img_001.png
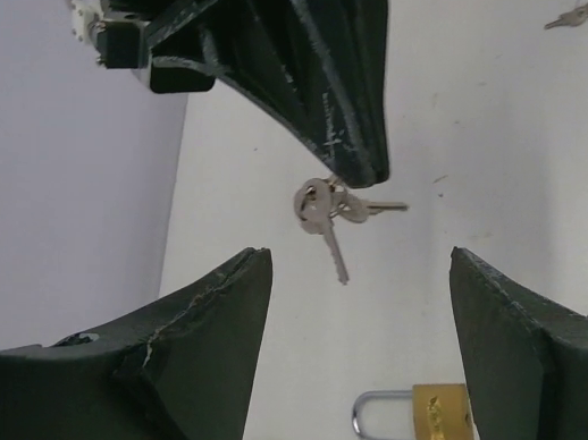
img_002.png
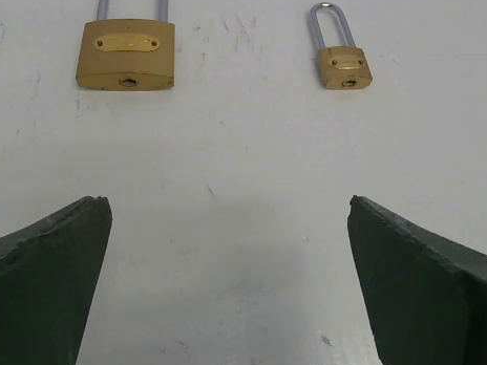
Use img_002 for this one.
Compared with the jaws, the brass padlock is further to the left in the image.
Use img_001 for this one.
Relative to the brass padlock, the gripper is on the left.
